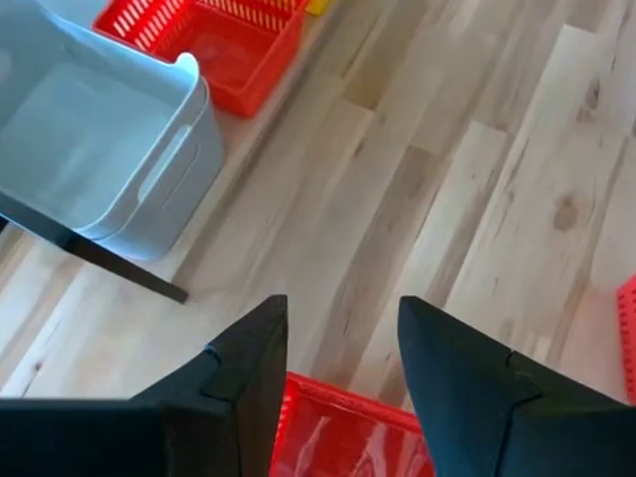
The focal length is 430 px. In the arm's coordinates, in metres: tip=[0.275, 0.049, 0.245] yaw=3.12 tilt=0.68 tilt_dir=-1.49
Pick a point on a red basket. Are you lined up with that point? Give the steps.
Red basket: pixel (239, 33)
Where the gripper would land if it went straight down: (351, 366)
Offset right in the picture ~ -0.102 m
Offset up in the picture ~ 0.316 m
Picture right, in the arm's axes = (cos(yaw), sin(yaw)) = (cos(3.12), sin(3.12)) = (-1.000, 0.022)
Picture up, in the arm's axes = (-sin(yaw), cos(yaw)) = (-0.022, -1.000)
Move = offset right * picture right + offset up * picture up = -0.102 * (-1.000, 0.022) + 0.316 * (-0.022, -1.000) = (0.095, -0.318) m
Goal = tip + move = (0.275, 0.049) + (0.095, -0.318) = (0.370, -0.269) m
Distance to move = sqrt(0.095**2 + (-0.318)**2) = 0.332 m
Lined up (within 0.02 m)? 0.332 >= 0.02, so no
